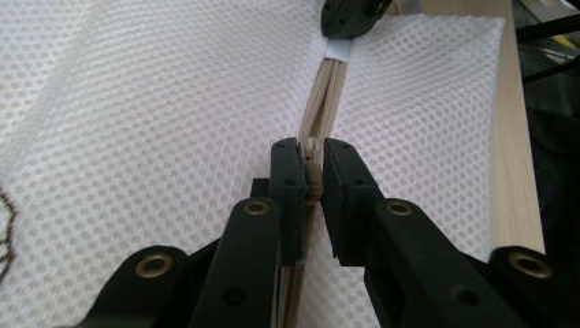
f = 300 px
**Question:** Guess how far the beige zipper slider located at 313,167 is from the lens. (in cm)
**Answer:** 10.3 cm

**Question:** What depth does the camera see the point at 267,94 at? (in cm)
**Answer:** 13.4 cm

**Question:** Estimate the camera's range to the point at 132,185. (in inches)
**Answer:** 4.3 in

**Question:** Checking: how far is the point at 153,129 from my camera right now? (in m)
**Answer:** 0.120 m

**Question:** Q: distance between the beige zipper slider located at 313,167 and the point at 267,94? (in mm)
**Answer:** 49 mm

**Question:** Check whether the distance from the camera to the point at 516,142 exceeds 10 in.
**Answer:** no

